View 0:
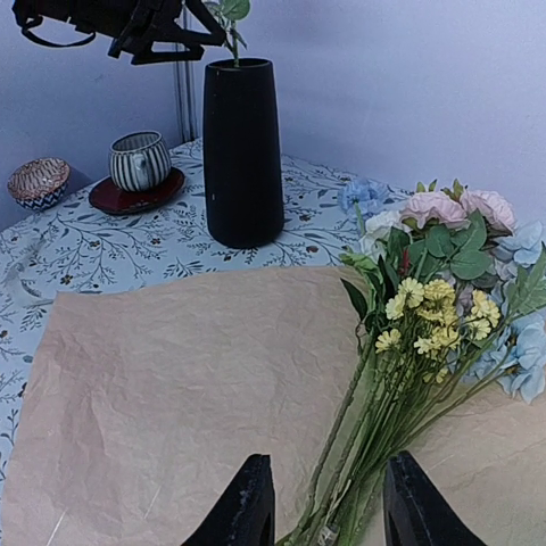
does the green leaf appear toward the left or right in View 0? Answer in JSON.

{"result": "right"}

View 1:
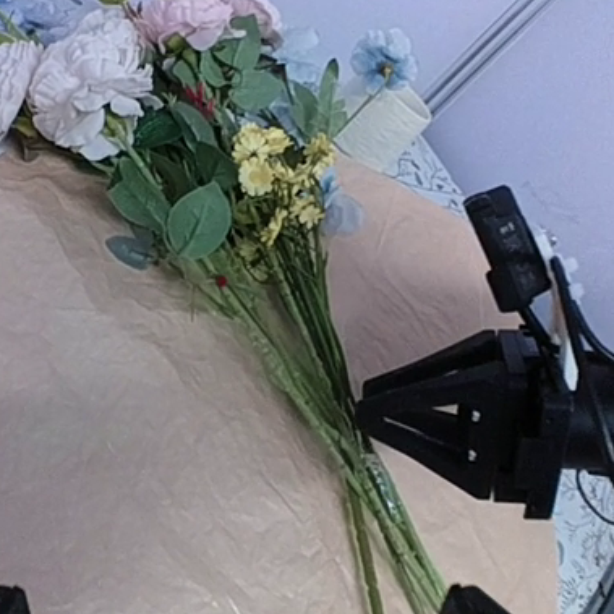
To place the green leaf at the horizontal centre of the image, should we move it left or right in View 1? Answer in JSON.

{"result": "right"}

